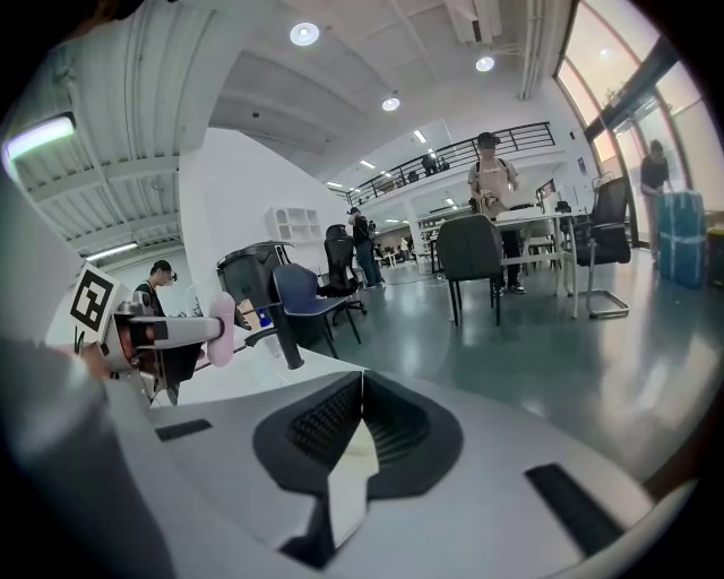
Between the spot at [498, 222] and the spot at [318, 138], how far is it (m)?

6.67m.

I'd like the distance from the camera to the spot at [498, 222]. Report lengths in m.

0.90m.

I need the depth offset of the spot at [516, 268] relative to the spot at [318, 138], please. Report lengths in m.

-3.41m.

